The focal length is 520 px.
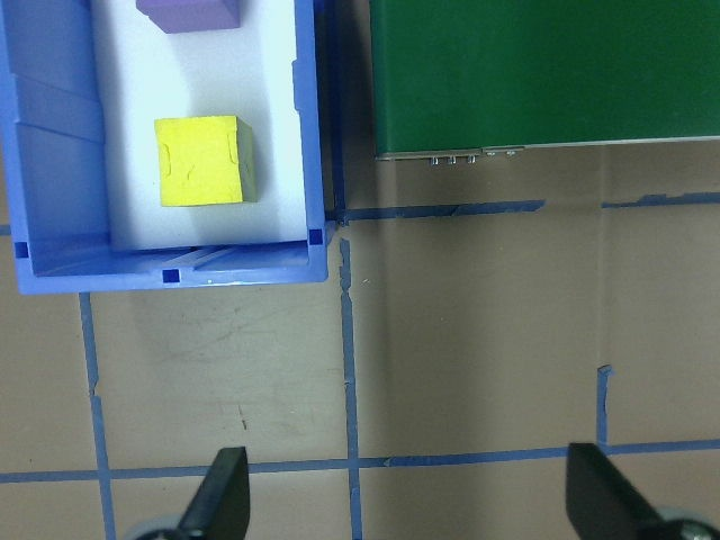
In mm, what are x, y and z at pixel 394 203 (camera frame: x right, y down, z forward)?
(25, -57, 442)

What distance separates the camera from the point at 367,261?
44.7 centimetres

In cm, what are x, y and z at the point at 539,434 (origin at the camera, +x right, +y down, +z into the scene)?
(15.5, 14.6, 46.2)

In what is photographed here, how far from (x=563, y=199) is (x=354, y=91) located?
0.197m

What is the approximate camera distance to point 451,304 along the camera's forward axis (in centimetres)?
45.2

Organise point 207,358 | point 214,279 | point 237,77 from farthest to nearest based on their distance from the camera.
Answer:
point 207,358 > point 237,77 > point 214,279

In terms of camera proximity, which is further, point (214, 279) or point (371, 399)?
point (371, 399)

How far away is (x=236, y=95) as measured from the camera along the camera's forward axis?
1.363 ft

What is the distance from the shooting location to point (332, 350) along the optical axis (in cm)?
45.5

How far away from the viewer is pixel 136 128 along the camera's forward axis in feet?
1.370

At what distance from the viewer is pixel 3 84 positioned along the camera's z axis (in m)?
0.332

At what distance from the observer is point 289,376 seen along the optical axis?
457 mm

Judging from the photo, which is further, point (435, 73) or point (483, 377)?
point (483, 377)

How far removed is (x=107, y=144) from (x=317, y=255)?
21.0 cm

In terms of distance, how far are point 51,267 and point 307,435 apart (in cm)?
24.6

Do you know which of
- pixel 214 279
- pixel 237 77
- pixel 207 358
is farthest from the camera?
pixel 207 358

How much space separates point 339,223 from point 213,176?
113mm

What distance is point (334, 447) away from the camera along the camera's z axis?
0.464 m

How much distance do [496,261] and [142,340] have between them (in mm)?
315

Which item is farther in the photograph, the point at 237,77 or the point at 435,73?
the point at 237,77

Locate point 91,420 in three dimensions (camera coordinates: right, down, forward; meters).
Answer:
(-0.243, 0.133, 0.462)

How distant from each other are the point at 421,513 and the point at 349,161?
31.9 cm

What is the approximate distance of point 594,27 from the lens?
360mm
